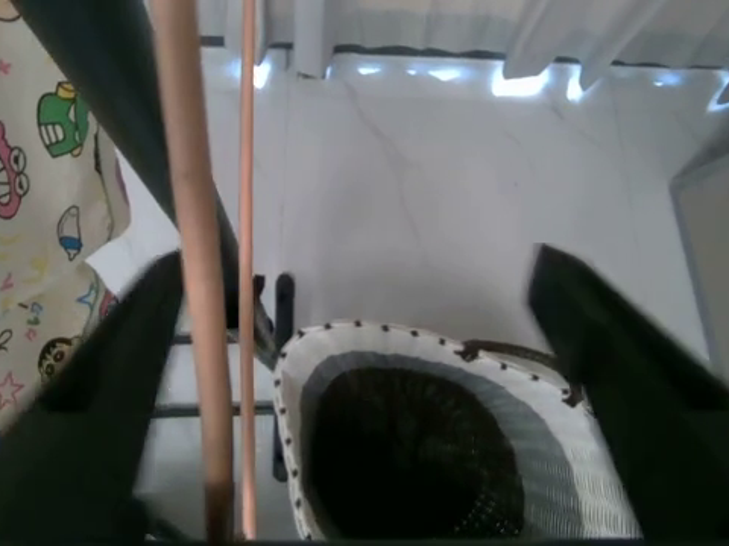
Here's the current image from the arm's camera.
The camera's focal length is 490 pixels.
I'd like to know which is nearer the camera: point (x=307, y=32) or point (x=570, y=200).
Point (x=307, y=32).
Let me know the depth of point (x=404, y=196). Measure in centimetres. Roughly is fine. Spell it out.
One hundred eleven centimetres.
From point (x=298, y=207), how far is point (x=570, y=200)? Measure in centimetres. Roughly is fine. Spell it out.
Sixty-three centimetres.
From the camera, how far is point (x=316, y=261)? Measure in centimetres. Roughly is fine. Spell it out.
One hundred five centimetres.
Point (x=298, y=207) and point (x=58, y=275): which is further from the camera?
Point (x=298, y=207).
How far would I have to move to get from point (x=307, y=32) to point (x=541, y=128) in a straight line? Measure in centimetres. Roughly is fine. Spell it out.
Fifty-nine centimetres.
